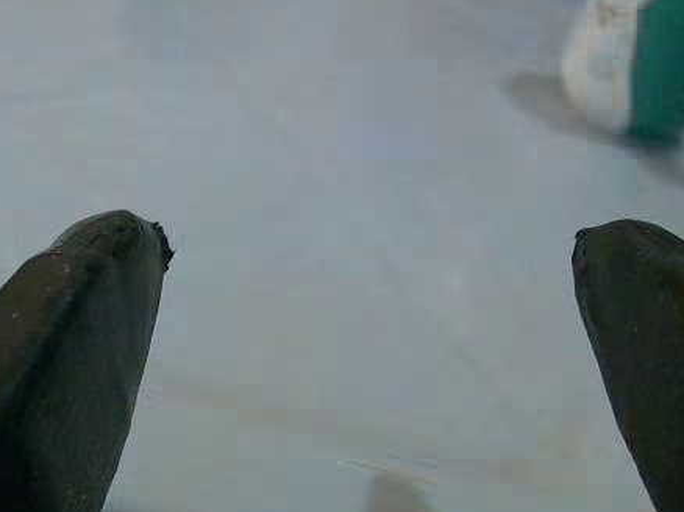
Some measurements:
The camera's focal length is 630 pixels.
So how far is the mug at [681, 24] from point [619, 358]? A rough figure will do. 21 centimeters
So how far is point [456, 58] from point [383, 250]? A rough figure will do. 18 centimeters
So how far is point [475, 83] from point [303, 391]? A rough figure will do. 22 centimeters
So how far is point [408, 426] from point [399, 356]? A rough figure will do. 2 centimeters
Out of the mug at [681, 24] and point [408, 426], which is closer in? point [408, 426]
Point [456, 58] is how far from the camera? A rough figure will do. 34 centimeters
